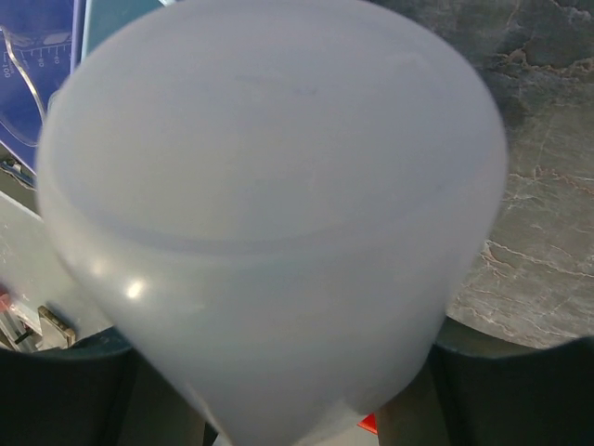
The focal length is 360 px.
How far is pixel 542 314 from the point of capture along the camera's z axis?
0.201 metres

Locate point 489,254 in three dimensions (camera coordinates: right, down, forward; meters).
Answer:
(0.105, 0.016, 0.196)

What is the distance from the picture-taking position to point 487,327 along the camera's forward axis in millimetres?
222

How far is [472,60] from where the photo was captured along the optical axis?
15.1cm

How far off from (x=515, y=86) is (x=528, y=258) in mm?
89

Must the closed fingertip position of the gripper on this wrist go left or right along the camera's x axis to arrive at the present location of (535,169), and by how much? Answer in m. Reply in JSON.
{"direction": "right", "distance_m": 0.111}

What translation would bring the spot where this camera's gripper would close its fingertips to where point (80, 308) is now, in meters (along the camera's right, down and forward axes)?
(-0.330, 0.111, 0.406)

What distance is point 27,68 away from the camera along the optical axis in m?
0.217

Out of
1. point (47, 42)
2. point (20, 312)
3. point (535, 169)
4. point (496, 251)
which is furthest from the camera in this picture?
point (20, 312)

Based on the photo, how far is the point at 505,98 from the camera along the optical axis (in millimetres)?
153

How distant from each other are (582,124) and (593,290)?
8.8 centimetres

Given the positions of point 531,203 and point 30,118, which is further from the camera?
point 30,118

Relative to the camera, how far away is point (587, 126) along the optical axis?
14.6cm

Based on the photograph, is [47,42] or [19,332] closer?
[47,42]

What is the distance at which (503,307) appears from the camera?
210 mm

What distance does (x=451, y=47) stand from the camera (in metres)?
0.152

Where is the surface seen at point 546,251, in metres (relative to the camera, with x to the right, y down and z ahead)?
(0.126, 0.014, 0.181)

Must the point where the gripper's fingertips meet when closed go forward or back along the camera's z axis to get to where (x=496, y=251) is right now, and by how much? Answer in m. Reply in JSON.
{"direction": "forward", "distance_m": 0.044}

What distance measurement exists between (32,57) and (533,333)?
1.109ft

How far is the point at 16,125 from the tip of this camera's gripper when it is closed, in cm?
21.0

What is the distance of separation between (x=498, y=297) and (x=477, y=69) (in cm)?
12.8

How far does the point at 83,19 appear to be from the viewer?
0.140m

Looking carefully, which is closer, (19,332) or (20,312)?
(20,312)

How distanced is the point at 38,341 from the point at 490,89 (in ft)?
3.373

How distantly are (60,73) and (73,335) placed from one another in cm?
55.2

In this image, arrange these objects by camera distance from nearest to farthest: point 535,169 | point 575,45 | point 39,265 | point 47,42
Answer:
point 575,45, point 535,169, point 47,42, point 39,265

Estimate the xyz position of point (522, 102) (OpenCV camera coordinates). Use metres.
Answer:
(0.095, -0.051, 0.151)
